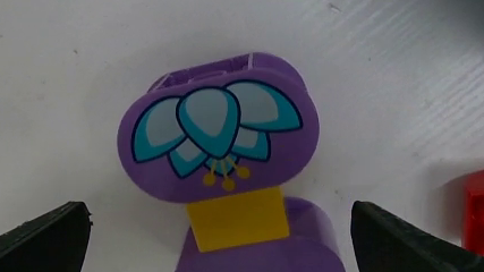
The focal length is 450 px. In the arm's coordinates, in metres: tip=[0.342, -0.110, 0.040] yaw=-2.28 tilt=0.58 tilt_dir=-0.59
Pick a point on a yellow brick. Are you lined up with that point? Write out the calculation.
Yellow brick: at (248, 218)
Spot straight below the gripper: (216, 211)
Offset right in the image ≈ 0.011 m
Offset up in the image ≈ -0.001 m
Image right, in the arm's axes = (cos(yaw), sin(yaw)) = (cos(-2.28), sin(-2.28)) = (-0.651, -0.759)
Image up, in the arm's axes = (-sin(yaw), cos(yaw)) = (0.759, -0.651)
Move = offset right * image right + offset up * image up = 0.011 * (-0.651, -0.759) + (-0.001) * (0.759, -0.651) = (-0.008, -0.008) m
Goal = tip + move = (0.342, -0.110) + (-0.008, -0.008) = (0.334, -0.118) m
Distance to move = sqrt((-0.008)^2 + (-0.008)^2) = 0.011 m
Lined up (within 0.02 m)? 0.011 < 0.02, so yes
